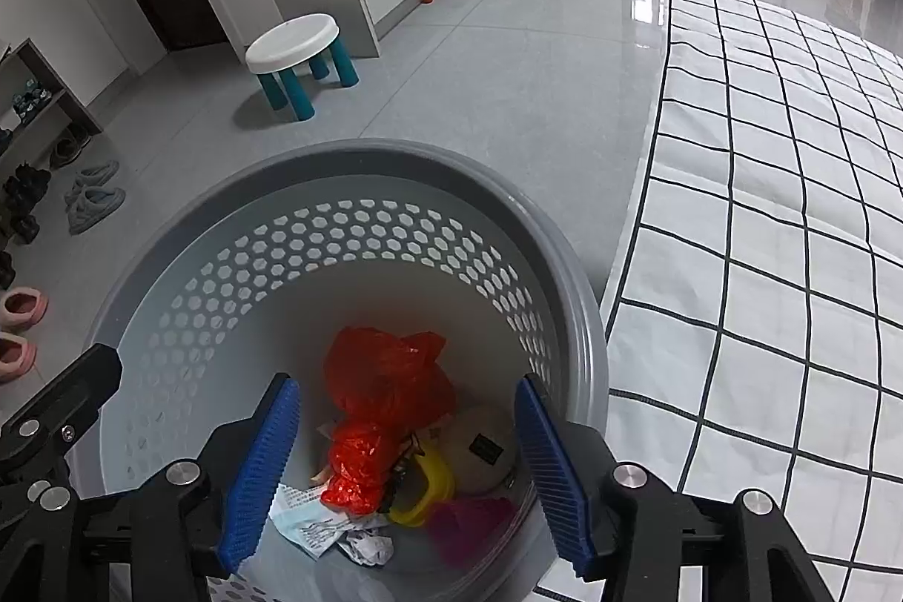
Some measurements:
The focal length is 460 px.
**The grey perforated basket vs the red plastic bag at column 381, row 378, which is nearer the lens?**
The grey perforated basket is nearer the lens.

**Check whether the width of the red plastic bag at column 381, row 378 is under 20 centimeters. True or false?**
True.

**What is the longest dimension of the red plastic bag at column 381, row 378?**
10.2 centimeters.

